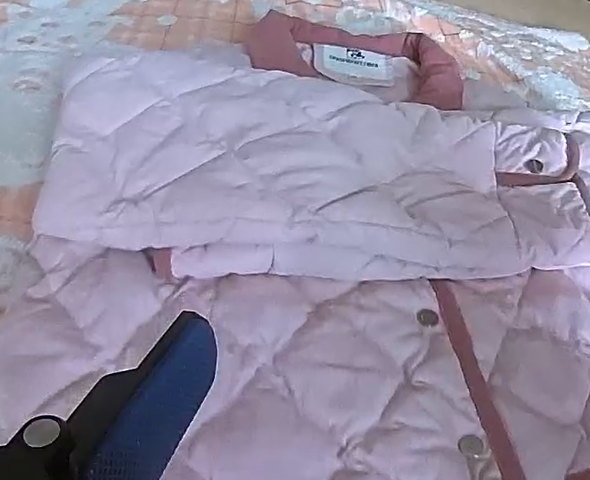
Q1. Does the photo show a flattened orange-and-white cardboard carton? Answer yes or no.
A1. No.

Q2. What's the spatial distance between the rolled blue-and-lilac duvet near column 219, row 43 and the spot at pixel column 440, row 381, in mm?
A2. Not visible.

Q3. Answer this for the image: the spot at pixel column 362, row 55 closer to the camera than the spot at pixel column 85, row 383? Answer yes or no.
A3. No.

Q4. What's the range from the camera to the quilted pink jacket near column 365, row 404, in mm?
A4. 306

